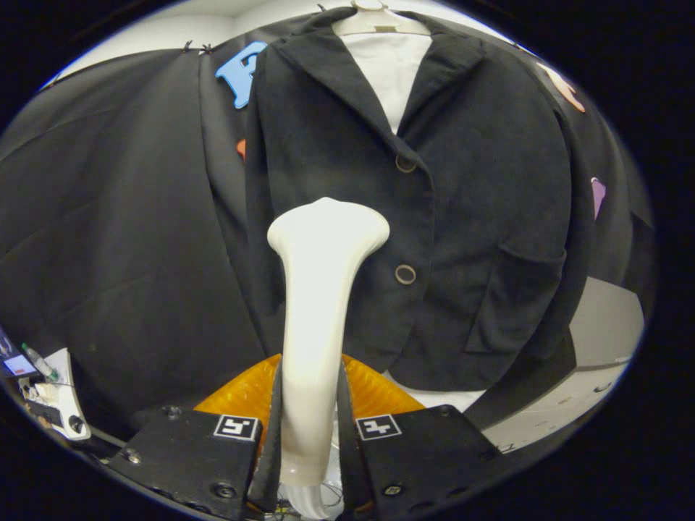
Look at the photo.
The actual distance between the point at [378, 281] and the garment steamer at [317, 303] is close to 12 cm.
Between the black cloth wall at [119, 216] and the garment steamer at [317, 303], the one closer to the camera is the garment steamer.
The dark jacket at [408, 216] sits 20 cm from the camera.
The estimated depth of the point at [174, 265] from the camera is 64 cm.
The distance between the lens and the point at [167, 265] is 62 cm.
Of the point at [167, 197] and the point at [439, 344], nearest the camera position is the point at [439, 344].
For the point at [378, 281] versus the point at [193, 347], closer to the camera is the point at [378, 281].
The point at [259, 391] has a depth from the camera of 9 cm.
